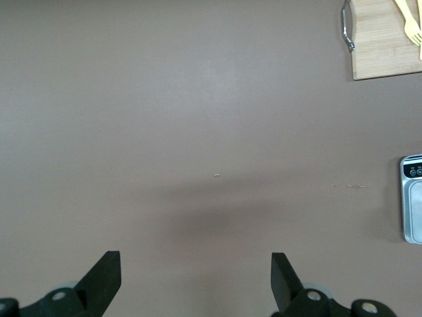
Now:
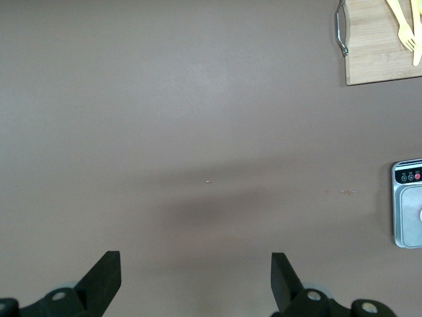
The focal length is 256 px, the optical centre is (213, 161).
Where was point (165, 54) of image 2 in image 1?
[176, 50]
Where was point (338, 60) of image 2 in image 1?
[344, 55]
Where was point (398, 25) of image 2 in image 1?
[404, 20]
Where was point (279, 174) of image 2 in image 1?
[287, 168]
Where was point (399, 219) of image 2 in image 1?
[408, 214]
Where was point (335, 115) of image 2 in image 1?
[342, 110]
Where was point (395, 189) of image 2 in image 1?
[404, 184]
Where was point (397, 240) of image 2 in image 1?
[407, 235]
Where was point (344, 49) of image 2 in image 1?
[350, 44]
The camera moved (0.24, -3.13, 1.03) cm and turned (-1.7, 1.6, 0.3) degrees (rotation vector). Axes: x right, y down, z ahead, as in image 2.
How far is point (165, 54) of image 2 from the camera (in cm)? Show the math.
In image 1: (176, 50)
Lens distortion: small
With the camera's turn undone = (176, 50) rotated by (1.7, -1.6, -0.3) degrees = (168, 41)
Parallax in y = 41 - 54 = -13 px
Pixels from centre = 41 - 161 = -120 px
Depth = (focal length * move down - pixels from centre * move ahead) / parallax = (256 * (-3.13) - (-120) * 1.03) / (-13) = (-801.28 - (-123.6)) / (-13) = -677.68 / (-13) = 52.1 cm
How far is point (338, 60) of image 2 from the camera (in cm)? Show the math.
In image 1: (344, 55)
Lens distortion: small
With the camera's turn undone = (344, 55) rotated by (1.7, -1.6, -0.3) degrees = (336, 47)
Parallax in y = 47 - 60 = -13 px
Pixels from centre = 47 - 161 = -114 px
Depth = (focal length * move down - pixels from centre * move ahead) / parallax = (256 * (-3.13) - (-114) * 1.03) / (-13) = (-801.28 - (-117.42)) / (-13) = -683.86 / (-13) = 52.6 cm
